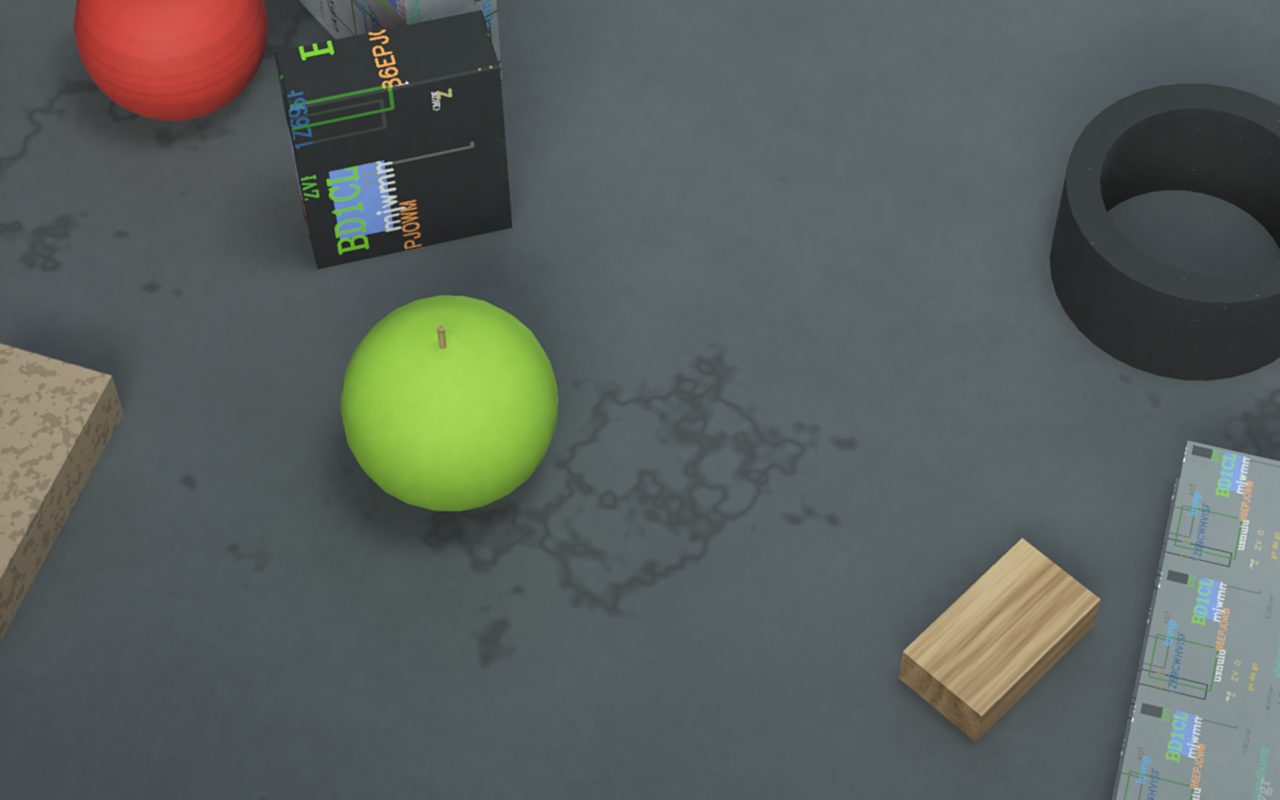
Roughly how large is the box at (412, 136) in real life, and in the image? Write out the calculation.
Real span ≈ 7.6 cm
Opposite edges: (294, 161), (503, 118)
Apparent span = sqrt((503 - 294)^2 + (161 - 118)^2) = 213 px
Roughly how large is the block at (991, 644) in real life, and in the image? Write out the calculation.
Real span ≈ 6.5 cm
Opposite edges: (931, 704), (1065, 572)
Apparent span = sqrt((1065 - 931)^2 + (704 - 572)^2) = 188 px
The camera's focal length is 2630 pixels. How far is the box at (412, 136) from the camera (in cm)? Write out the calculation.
Depth = focal length * real span / apparent span = 2630 * 7.6 / 213 = 93.8 cm
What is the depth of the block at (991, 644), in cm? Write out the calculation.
Depth = focal length * real span / apparent span = 2630 * 6.5 / 188 = 90.9 cm
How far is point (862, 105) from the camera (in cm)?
102.7
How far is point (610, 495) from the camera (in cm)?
92.8
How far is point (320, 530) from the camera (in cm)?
92.1
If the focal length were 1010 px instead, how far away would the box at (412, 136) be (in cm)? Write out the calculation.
Depth = focal length * real span / apparent span = 1010 * 7.6 / 213 = 36.0 cm
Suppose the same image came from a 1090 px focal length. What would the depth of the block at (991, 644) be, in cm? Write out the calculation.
Depth = focal length * real span / apparent span = 1090 * 6.5 / 188 = 37.7 cm
